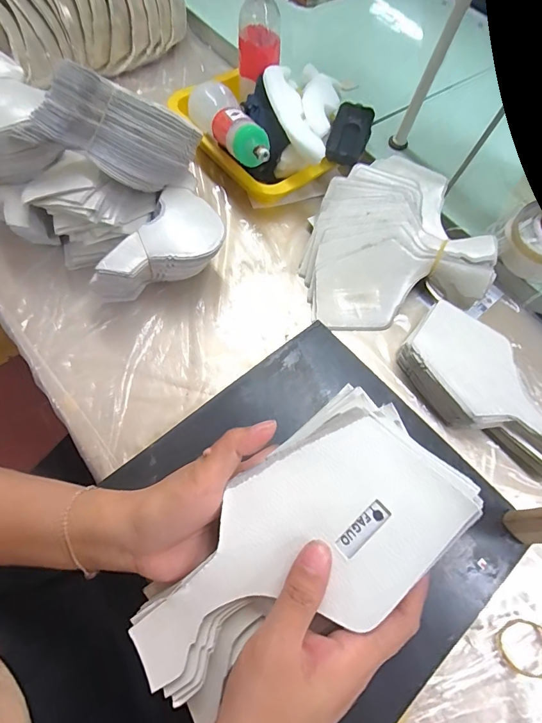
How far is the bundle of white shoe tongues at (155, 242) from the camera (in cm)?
45.5
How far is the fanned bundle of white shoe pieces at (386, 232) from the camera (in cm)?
49.1
